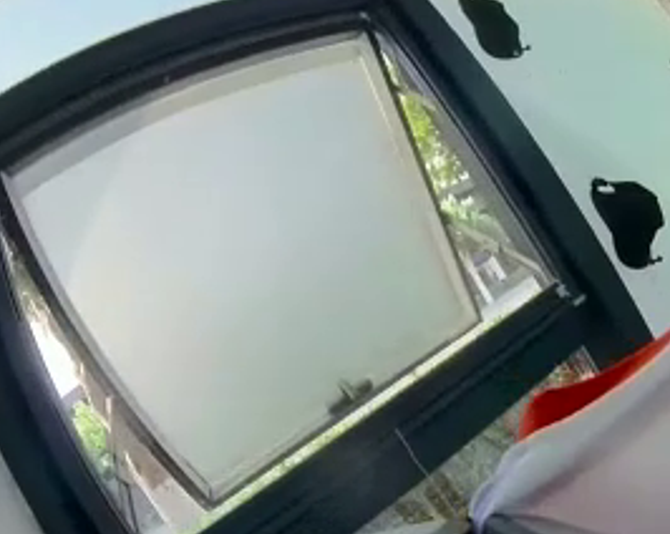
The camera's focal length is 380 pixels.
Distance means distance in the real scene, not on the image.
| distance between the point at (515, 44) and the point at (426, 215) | 550 millimeters |
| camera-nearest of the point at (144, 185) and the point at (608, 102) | The point at (144, 185) |
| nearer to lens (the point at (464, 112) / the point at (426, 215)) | The point at (464, 112) |
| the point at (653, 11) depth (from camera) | 1199 millimeters |
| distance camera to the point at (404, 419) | 501 millimeters |
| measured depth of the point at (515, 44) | 899 millimeters |
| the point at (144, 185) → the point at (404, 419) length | 620 millimeters |
